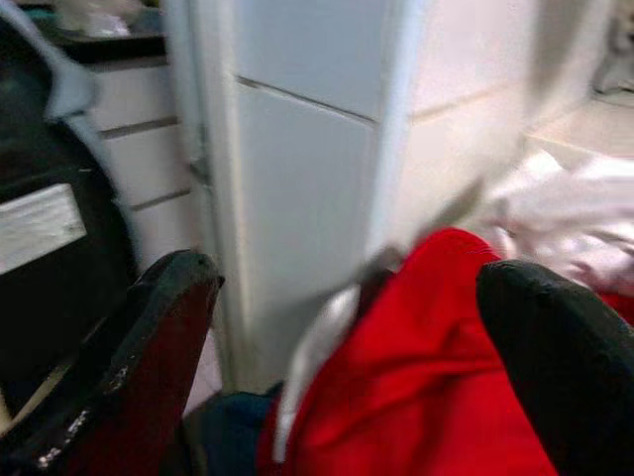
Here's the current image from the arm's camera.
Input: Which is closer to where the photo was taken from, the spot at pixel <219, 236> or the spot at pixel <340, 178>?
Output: Looks like the spot at pixel <340, 178>.
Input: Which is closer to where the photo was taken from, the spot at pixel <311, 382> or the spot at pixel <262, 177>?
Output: Looks like the spot at pixel <311, 382>.
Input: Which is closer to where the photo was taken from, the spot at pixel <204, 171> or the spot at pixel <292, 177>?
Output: Looks like the spot at pixel <292, 177>.
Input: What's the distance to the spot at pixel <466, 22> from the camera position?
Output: Estimated at 9.3 inches.
